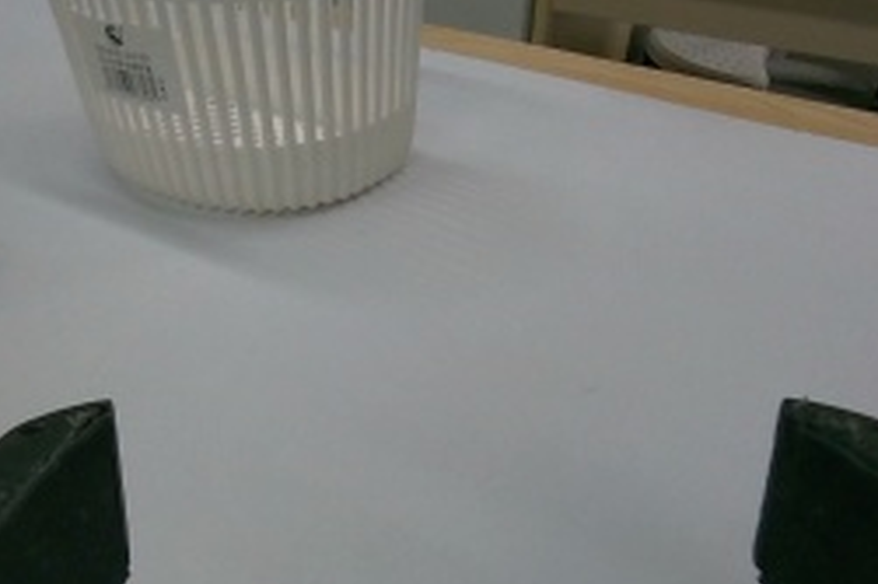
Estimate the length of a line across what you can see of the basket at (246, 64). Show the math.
Actual size ≈ 13.3 cm
Opposite edges: (82, 90), (414, 90)
Apparent size = 414 − 82 = 332 px
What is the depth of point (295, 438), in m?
0.219
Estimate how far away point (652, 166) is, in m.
0.336
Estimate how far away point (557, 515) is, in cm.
19.7
